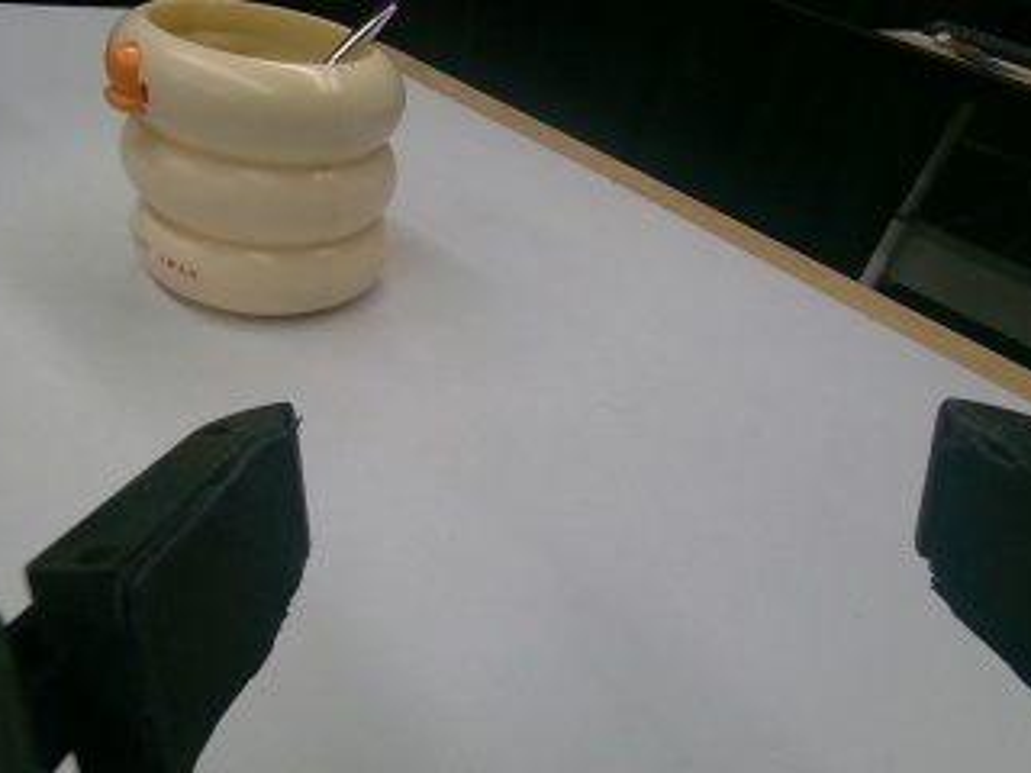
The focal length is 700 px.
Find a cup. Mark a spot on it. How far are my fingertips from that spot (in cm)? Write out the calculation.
Where the fingertips would meet: pixel (605, 426), depth ≈ 11.2 cm
Cup: pixel (259, 127), depth ≈ 23.4 cm
Ahead = object depth − fingertip depth = 23.4 − 11.2 = 12.2 cm
Right of the fingertips ≈ -10.6 cm
Down from the fingertips ≈ -9.3 cm
Total distance = √(ahead² + right² + down²) = √(12.2² + (-10.6)² + (-9.3)²) = 18.6 cm
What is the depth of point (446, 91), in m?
0.632
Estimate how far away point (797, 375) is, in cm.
35.2
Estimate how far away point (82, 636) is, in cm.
5.7
